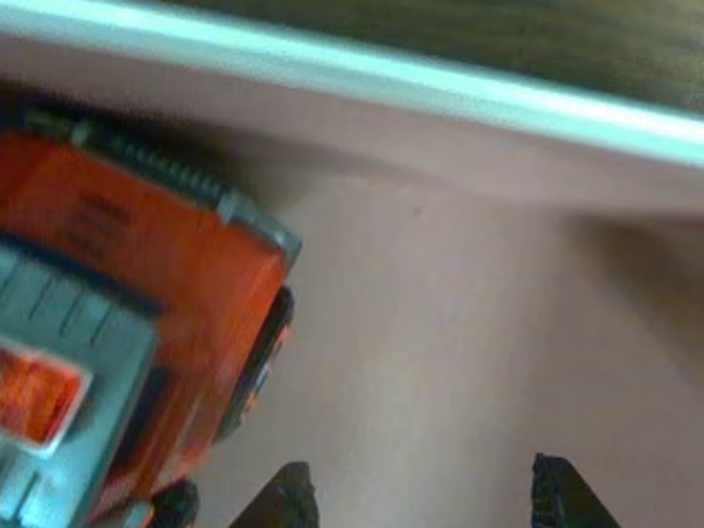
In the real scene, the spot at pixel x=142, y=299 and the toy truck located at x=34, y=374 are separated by 0.02 m, point to point.
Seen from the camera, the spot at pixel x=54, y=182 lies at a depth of 0.11 m.
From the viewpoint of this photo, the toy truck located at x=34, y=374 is 0.09 m away.
